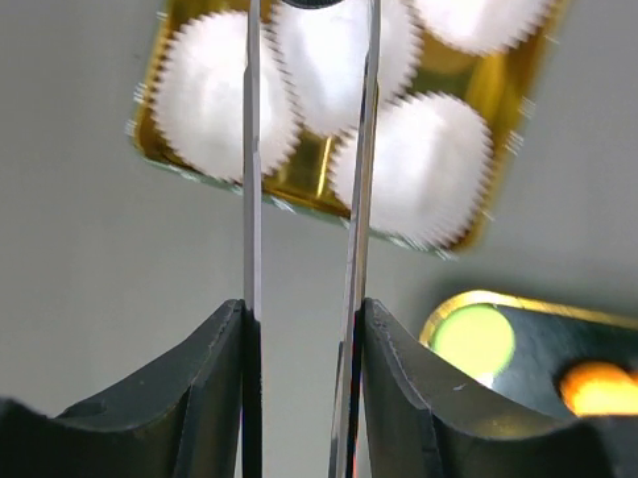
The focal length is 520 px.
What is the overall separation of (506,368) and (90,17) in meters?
0.304

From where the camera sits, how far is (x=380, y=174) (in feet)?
0.842

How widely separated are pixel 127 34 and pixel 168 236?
4.33 inches

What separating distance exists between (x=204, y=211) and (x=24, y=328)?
12.9 cm

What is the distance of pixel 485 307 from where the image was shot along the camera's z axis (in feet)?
0.956

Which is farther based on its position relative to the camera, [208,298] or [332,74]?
[208,298]

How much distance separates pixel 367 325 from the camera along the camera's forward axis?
0.128 meters

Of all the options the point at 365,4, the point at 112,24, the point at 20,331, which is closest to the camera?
the point at 365,4

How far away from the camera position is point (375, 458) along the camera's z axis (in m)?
0.114

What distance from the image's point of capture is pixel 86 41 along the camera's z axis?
0.270m

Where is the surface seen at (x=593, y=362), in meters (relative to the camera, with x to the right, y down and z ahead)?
(0.162, 0.073, 0.307)

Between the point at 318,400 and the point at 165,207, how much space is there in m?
0.145

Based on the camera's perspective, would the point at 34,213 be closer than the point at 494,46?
No

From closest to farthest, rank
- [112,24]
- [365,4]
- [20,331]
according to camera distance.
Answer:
[365,4] < [112,24] < [20,331]

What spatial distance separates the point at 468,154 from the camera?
0.847 feet

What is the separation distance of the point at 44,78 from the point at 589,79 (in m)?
0.296

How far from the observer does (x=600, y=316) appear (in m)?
0.300

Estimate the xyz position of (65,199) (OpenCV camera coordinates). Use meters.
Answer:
(-0.142, -0.022, 0.282)

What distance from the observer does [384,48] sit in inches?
9.71

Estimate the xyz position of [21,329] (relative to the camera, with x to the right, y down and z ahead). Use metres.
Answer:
(-0.175, 0.053, 0.293)

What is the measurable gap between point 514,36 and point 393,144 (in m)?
0.075

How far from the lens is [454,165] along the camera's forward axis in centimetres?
25.9

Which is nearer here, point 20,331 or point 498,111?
point 498,111
